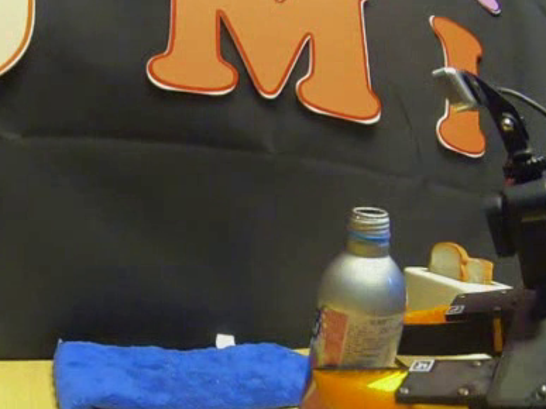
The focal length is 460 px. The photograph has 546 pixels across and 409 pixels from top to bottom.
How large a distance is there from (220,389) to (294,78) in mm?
468

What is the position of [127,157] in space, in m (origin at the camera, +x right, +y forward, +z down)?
(-0.173, 0.535, -0.067)

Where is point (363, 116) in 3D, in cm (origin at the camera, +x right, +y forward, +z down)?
(15.5, 70.1, -15.6)

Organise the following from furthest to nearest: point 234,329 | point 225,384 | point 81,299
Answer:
point 234,329 > point 81,299 > point 225,384

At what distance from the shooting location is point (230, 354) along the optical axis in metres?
0.524

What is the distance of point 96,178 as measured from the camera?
51.6 centimetres

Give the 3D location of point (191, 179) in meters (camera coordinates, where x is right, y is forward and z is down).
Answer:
(-0.103, 0.574, -0.034)

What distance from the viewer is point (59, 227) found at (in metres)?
0.494

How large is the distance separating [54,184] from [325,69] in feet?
1.427

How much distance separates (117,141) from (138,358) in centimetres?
29.6

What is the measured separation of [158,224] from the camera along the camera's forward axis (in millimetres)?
555

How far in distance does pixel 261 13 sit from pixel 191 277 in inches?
17.02

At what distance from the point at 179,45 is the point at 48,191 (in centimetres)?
27.6

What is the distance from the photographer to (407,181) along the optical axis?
2.513 ft

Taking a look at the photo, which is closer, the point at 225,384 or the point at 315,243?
the point at 225,384

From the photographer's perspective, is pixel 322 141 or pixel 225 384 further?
pixel 322 141

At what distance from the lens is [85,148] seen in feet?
1.673

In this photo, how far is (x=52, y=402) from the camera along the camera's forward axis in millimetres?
375

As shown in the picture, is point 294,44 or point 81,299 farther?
point 294,44

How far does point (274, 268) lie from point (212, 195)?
14.7 centimetres

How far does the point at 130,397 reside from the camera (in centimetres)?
37.3

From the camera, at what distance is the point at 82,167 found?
0.508 metres

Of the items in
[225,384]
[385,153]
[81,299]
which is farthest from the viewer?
[385,153]
